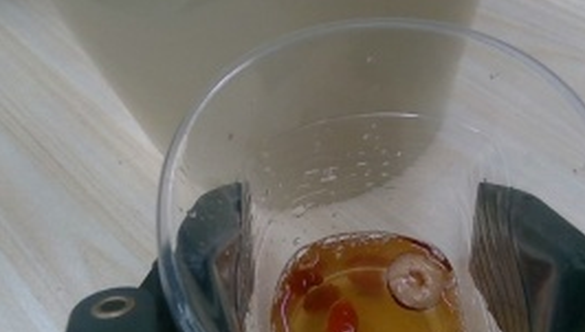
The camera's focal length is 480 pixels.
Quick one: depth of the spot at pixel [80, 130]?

20.8 centimetres.

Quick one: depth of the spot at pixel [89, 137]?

20.5 centimetres.

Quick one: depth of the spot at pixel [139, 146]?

20.1 centimetres.

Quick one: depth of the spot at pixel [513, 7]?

23.2 centimetres.

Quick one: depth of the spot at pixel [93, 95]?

21.9 centimetres.

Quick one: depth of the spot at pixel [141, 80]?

14.1 centimetres.

